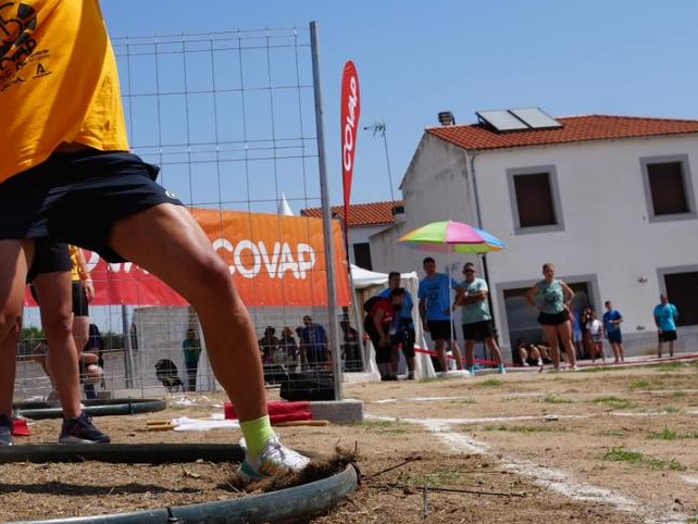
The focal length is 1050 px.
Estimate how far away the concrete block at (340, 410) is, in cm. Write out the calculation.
Edges: (311, 415), (363, 410)
True size: about 32.2 cm
Apparent size = sqrt((363 - 311)^2 + (415 - 410)^2) = 52 px
Distance from the camera = focal length * true size / apparent size = 1050 * 32.2 / 52 = 650.2 cm
